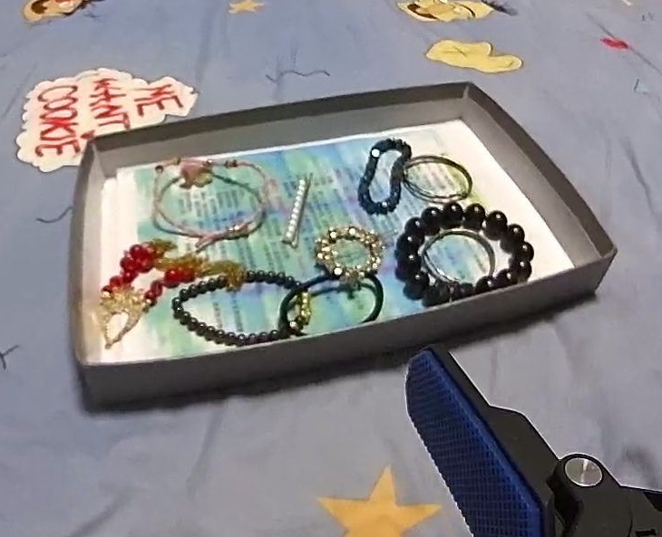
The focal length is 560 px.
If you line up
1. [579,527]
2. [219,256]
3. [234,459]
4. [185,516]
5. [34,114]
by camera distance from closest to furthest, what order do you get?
[579,527] → [185,516] → [234,459] → [219,256] → [34,114]

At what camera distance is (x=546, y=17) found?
2.060 ft

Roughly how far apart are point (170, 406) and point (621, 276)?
0.279 meters

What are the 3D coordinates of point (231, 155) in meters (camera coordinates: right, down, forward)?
(-0.070, -0.080, 0.387)

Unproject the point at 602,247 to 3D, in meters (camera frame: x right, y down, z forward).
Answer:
(0.165, -0.008, 0.308)

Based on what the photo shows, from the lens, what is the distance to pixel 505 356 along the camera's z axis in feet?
0.936

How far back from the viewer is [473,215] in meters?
0.348

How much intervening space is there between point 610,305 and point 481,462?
26.3cm

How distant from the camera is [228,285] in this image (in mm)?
307

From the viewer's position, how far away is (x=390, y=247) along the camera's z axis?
1.111 feet

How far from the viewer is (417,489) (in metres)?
0.235

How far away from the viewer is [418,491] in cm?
23.4

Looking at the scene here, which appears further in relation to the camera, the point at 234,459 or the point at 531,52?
the point at 531,52

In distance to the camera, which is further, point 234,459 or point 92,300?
point 92,300

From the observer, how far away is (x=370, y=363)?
278 millimetres

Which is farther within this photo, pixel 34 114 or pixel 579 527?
pixel 34 114

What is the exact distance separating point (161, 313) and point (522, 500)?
24.5 centimetres

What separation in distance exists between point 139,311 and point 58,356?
0.051 m

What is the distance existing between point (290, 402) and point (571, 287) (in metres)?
0.168

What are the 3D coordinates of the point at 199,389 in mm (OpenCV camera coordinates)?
(-61, 59, 259)

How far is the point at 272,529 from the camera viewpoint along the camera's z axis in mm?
216

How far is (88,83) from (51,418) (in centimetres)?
33.3

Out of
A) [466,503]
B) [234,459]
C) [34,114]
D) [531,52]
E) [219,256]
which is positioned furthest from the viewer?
[531,52]
